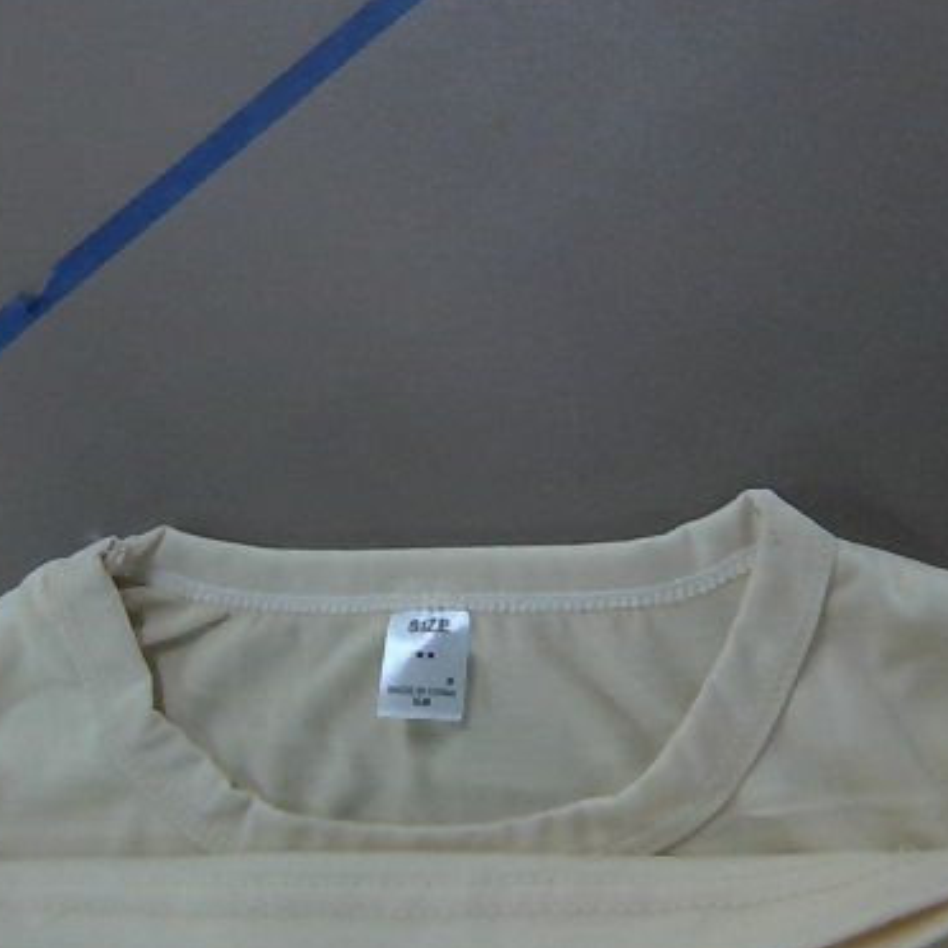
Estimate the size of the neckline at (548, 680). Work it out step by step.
Real size ≈ 17.6 cm
Edges: (92, 708), (802, 665)
Apparent size = √((802 − 92)² + (708 − 665)²) = 711 px
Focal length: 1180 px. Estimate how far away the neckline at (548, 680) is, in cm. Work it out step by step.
Distance from the camera = focal length × real size ÷ apparent size = 1180 × 17.6 ÷ 711 = 29.2 cm
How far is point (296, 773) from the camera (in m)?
0.292
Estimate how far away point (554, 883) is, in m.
0.266
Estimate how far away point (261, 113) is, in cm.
32.9
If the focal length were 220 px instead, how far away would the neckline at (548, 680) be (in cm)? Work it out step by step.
Distance from the camera = focal length × real size ÷ apparent size = 220 × 17.6 ÷ 711 = 5.4 cm
